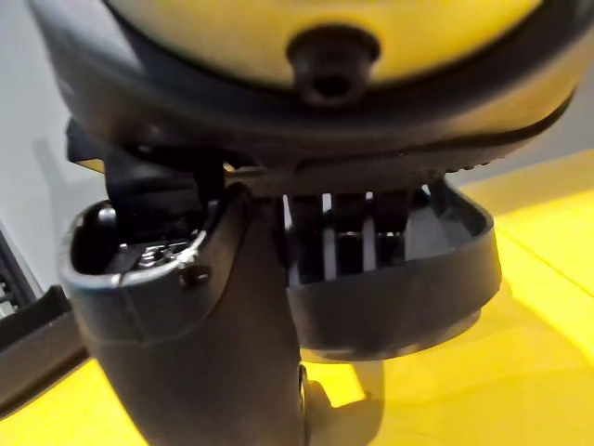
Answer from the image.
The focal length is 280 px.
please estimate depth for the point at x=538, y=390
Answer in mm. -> 92 millimetres
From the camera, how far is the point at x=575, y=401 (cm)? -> 8.2 centimetres
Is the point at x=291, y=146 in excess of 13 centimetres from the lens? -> No
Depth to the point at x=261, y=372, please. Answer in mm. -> 73 millimetres
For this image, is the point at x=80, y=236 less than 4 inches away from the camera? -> Yes
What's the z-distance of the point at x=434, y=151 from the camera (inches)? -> 2.7 inches
